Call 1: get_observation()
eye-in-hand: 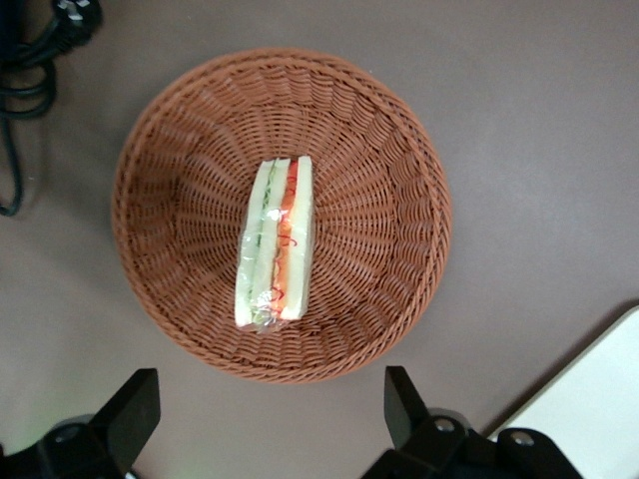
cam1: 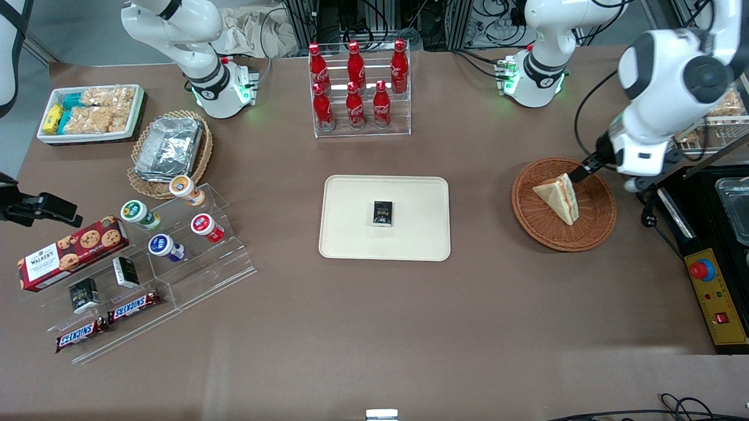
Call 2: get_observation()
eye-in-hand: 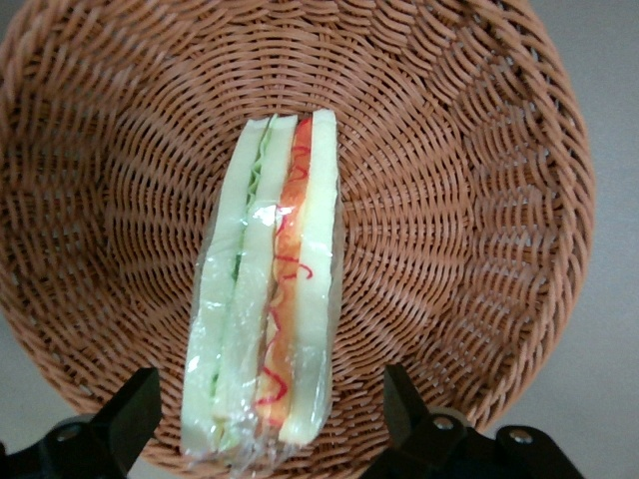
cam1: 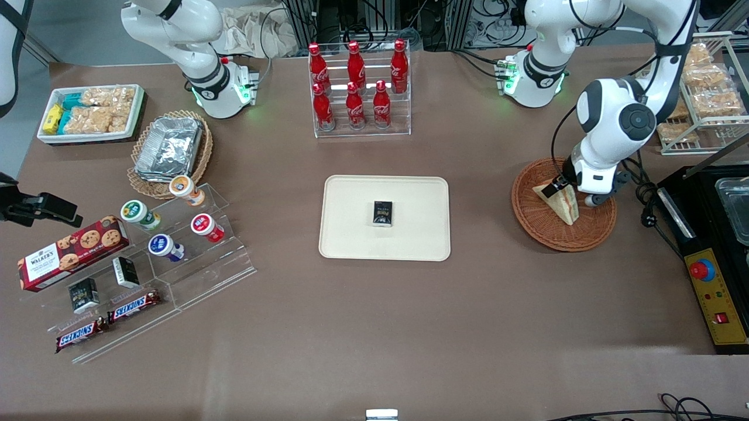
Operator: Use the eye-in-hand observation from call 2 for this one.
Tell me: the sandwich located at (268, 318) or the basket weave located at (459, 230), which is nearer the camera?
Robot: The sandwich is nearer.
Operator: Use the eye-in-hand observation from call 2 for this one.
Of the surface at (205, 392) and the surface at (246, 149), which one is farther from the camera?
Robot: The surface at (246, 149) is deeper.
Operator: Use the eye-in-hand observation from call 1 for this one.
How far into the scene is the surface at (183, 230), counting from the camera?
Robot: It's about 0.380 metres away.
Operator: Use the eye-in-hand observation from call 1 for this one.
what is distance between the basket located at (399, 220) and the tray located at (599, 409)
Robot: Looks like 0.303 metres.
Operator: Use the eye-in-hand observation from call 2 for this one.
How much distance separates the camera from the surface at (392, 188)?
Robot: 0.213 metres.
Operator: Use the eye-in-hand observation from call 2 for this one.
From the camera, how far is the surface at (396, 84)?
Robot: It's 0.201 metres away.
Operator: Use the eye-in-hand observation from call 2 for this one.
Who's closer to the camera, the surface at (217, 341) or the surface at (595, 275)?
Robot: The surface at (217, 341).
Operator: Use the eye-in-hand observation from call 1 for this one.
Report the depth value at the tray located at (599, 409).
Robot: 0.411 metres or so.
